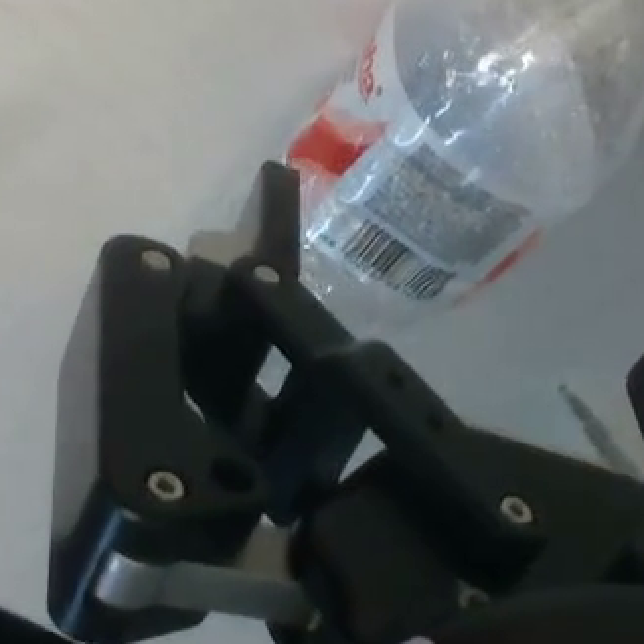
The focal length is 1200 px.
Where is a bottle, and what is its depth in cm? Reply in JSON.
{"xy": [500, 127], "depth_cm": 26.3}
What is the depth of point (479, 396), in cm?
44.2
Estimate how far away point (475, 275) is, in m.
0.30
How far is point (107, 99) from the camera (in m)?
0.35
